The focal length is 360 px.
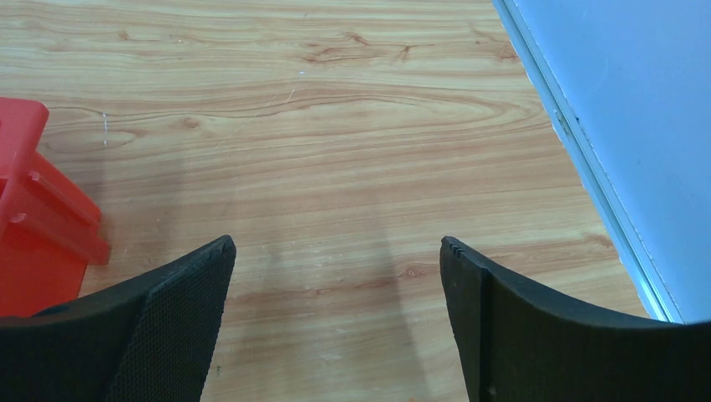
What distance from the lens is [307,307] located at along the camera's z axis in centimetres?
18.6

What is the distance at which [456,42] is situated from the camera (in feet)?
0.97

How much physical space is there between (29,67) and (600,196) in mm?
424

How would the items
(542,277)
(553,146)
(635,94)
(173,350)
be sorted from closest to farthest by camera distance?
(173,350), (542,277), (553,146), (635,94)

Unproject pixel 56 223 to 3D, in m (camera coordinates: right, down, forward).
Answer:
(-0.111, 0.009, 0.134)

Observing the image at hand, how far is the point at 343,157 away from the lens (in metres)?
0.23

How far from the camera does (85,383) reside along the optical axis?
0.214ft

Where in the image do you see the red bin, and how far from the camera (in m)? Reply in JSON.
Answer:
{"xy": [33, 218], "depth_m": 0.121}

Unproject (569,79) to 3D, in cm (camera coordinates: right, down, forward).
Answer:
(21.5, -11.8, 35.3)

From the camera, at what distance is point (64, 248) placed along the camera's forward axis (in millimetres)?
142

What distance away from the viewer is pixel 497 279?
9.6 cm

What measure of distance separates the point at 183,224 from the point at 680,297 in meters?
0.36

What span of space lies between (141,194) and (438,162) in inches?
7.10

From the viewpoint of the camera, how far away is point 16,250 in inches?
4.60

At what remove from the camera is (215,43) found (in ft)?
0.81

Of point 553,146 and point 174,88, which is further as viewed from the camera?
point 553,146

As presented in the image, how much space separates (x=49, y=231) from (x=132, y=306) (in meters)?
0.08

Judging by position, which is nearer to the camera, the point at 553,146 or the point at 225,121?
the point at 225,121
